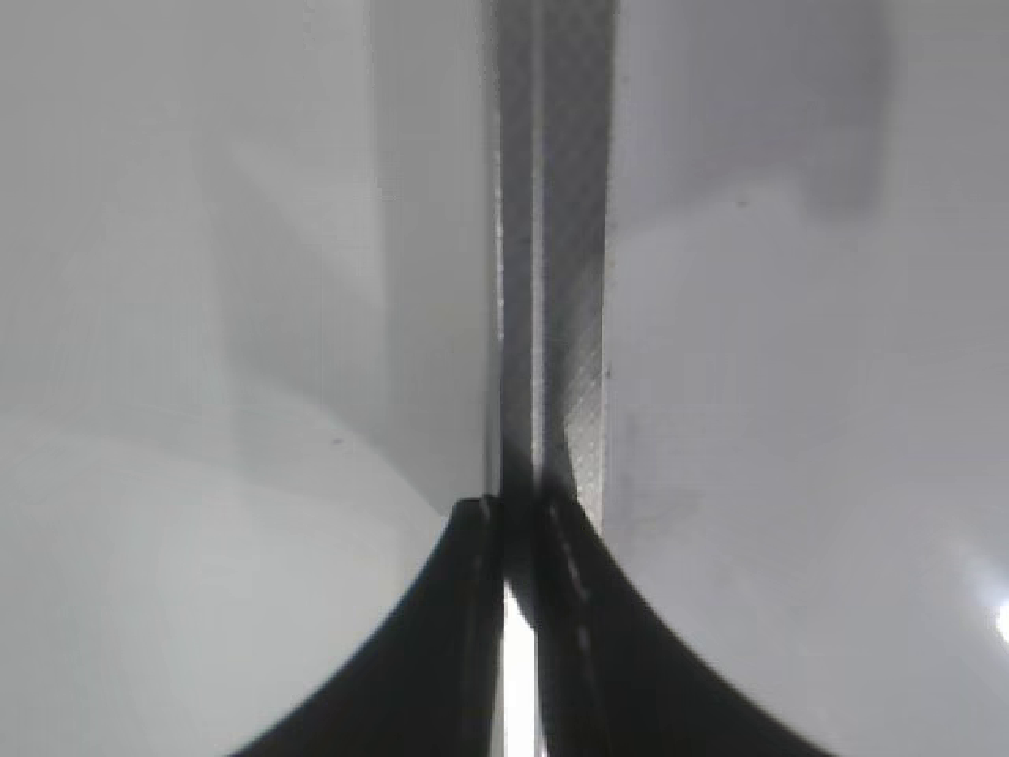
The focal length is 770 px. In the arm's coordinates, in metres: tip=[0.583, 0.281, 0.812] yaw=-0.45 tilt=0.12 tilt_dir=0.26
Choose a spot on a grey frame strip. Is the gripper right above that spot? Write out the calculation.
Grey frame strip: pixel (555, 254)
Where the gripper would land: (509, 514)
Offset right in the image: about 0.007 m
Offset up in the image: about 0.048 m
Image right, in the arm's axes = (cos(yaw), sin(yaw)) = (cos(-0.45), sin(-0.45)) = (0.900, -0.435)
Image up, in the arm's axes = (-sin(yaw), cos(yaw)) = (0.435, 0.900)
Move = offset right * image right + offset up * image up = 0.007 * (0.900, -0.435) + 0.048 * (0.435, 0.900) = (0.027, 0.040) m
New position = tip + move = (0.583, 0.281) + (0.027, 0.040) = (0.610, 0.321) m
Distance to move = sqrt(0.027^2 + 0.040^2) = 0.048 m
Lined up (within 0.02 m)? 0.048 >= 0.02, so no
